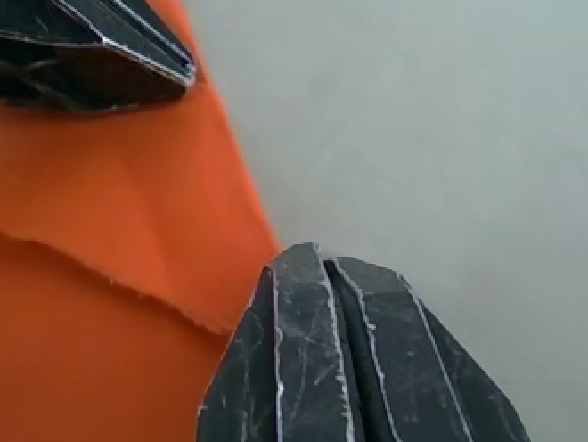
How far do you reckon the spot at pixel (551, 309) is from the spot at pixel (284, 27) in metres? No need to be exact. 0.07 m.
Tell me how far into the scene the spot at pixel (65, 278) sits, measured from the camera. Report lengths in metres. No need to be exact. 0.11 m.
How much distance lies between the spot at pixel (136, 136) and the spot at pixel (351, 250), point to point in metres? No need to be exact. 0.04 m.
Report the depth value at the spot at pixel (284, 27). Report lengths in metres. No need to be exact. 0.12 m.
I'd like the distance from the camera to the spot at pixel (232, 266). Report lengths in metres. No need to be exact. 0.10 m.
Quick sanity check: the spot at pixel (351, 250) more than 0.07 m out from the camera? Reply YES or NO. YES.
